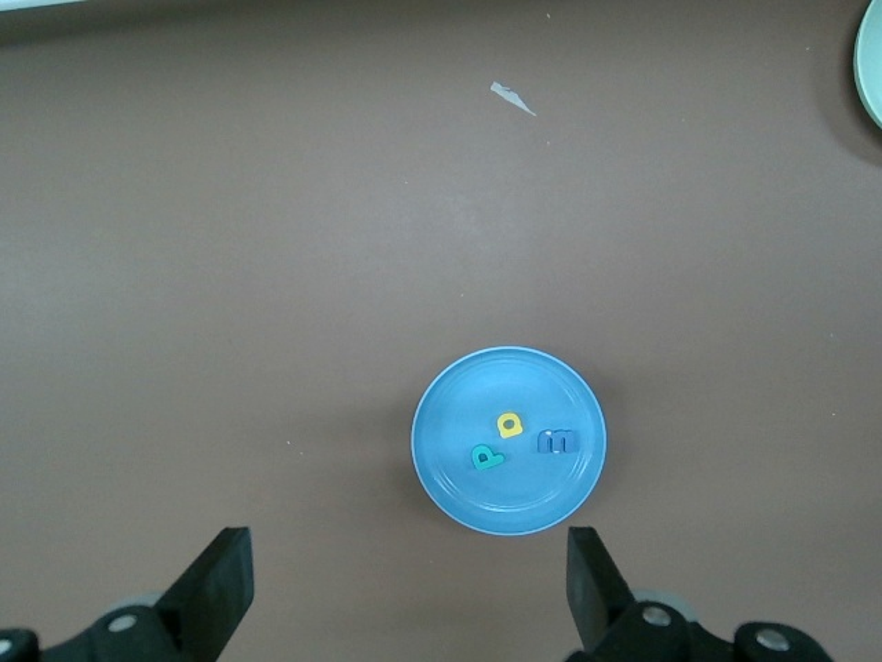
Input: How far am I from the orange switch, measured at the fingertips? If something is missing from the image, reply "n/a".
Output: n/a
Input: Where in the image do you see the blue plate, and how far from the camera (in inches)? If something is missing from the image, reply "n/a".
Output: (510, 385), 21.9 inches
